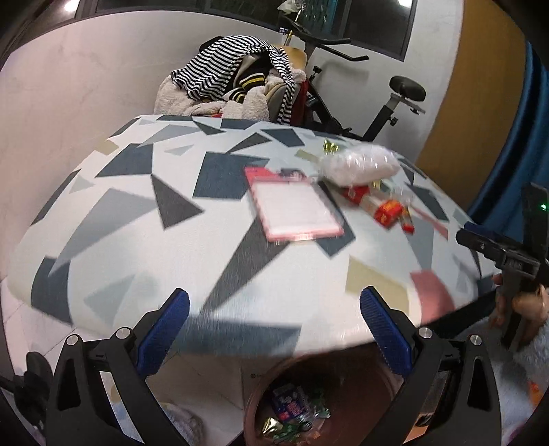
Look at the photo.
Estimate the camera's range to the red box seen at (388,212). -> 27.4 cm, roughly.
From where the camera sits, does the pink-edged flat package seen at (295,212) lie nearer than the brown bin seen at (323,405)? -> Yes
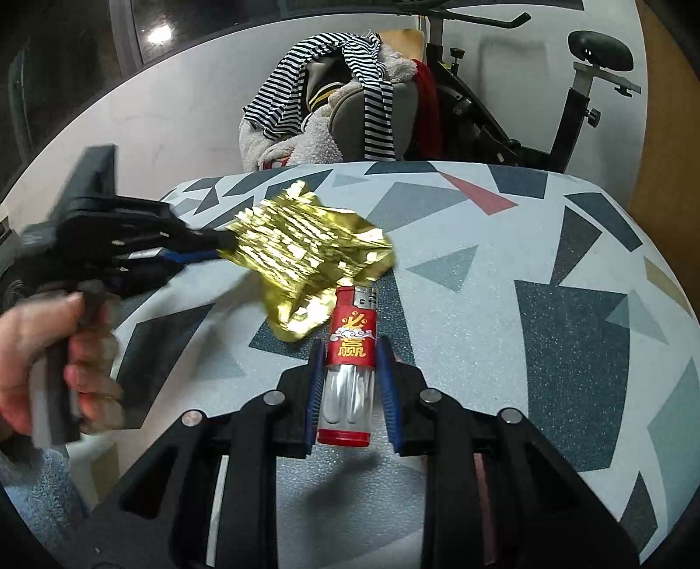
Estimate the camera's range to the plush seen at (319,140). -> 53.7 cm, roughly.
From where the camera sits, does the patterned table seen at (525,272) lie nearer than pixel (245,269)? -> Yes
